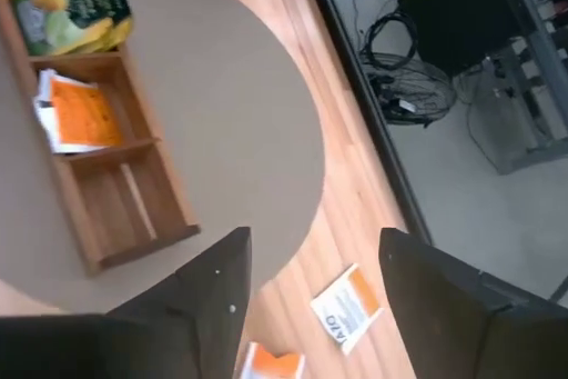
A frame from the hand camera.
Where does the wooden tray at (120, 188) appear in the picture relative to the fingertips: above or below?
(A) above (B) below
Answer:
(A) above
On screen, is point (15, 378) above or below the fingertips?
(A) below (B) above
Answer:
(A) below
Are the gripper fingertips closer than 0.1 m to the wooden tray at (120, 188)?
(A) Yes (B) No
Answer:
(B) No
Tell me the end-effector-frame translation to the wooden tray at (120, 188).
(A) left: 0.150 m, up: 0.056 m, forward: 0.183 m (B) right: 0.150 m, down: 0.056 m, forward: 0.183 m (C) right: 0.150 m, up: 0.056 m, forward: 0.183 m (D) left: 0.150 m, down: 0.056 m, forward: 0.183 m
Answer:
(D) left: 0.150 m, down: 0.056 m, forward: 0.183 m
